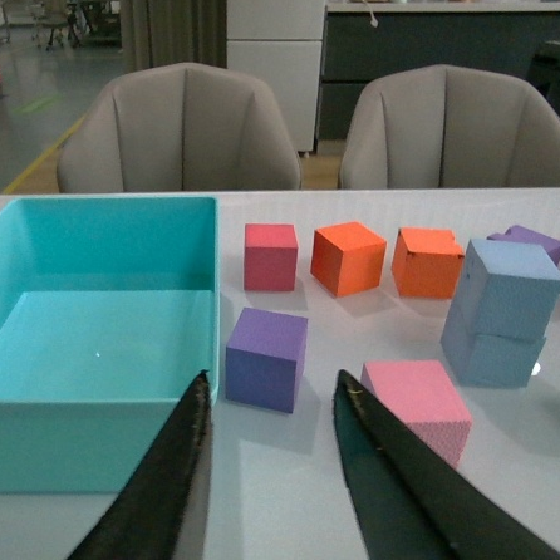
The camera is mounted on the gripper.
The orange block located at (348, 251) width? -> 77 millimeters
